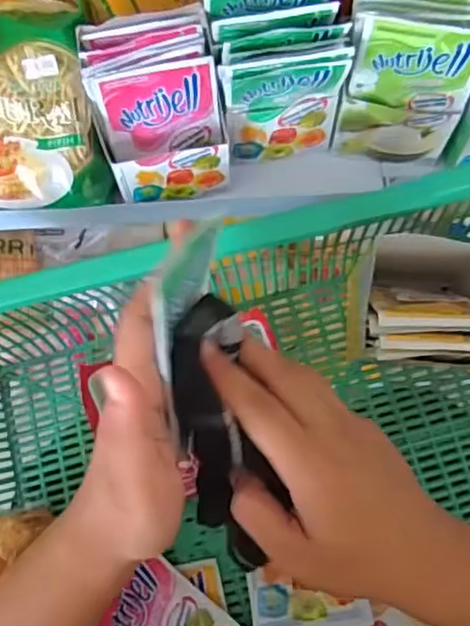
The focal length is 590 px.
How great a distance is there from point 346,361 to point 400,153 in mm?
163

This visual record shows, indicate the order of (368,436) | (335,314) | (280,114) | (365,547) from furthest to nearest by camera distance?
(335,314)
(280,114)
(368,436)
(365,547)

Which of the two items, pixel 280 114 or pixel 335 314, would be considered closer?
pixel 280 114

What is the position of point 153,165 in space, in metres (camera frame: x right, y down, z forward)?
(-0.056, -0.101, 0.402)

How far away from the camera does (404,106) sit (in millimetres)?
403

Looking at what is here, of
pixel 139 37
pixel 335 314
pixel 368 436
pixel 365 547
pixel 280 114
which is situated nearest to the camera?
pixel 365 547

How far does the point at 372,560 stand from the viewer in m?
0.27

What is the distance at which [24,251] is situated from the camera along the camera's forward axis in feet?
2.67

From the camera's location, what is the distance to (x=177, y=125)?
405 millimetres

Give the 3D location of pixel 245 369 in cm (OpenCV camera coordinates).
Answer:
(0.5, 2.9, 30.0)

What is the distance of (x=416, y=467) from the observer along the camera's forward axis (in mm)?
428

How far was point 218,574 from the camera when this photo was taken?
413 millimetres

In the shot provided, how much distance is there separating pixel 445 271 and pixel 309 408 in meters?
0.16

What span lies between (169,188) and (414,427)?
253 mm

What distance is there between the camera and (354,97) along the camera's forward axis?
40.1cm

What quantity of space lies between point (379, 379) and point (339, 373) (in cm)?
3.1

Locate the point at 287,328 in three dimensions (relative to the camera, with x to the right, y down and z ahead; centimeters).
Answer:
(4.2, 1.2, 46.7)

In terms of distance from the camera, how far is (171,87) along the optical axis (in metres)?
0.38

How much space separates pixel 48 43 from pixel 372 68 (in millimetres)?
211

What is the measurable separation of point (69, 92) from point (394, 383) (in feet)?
1.03

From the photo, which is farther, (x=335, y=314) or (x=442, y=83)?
(x=335, y=314)

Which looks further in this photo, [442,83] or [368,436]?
[442,83]

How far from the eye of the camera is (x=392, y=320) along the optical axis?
0.35m
